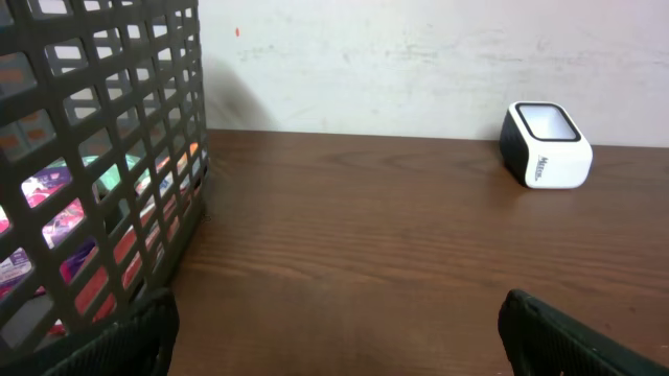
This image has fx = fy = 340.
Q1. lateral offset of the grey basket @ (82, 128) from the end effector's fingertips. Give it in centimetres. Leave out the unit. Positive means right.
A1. -12.6

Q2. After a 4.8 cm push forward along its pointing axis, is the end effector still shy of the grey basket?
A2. Yes

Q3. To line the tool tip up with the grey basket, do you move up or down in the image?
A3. up

